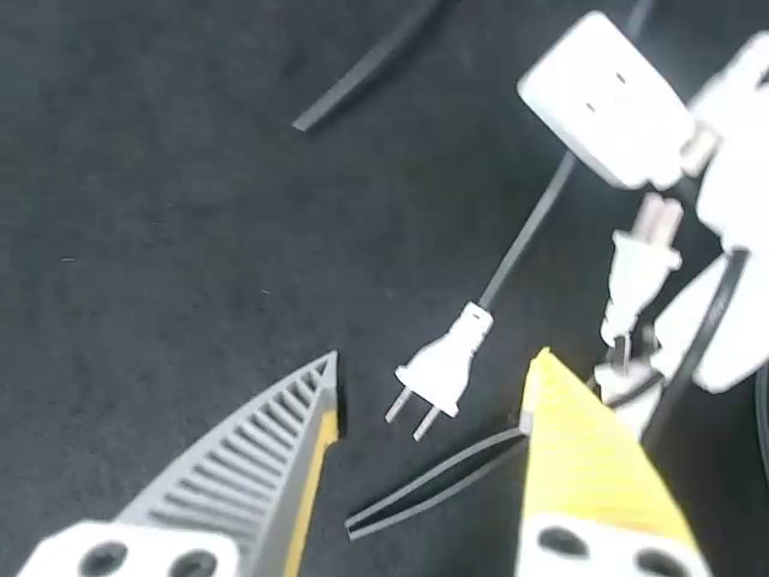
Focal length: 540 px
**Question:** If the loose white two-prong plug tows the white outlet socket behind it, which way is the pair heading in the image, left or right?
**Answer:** Left.

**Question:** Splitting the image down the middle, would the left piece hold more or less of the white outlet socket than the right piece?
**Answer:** Less.

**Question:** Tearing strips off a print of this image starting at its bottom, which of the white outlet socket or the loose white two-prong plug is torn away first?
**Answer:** The loose white two-prong plug.

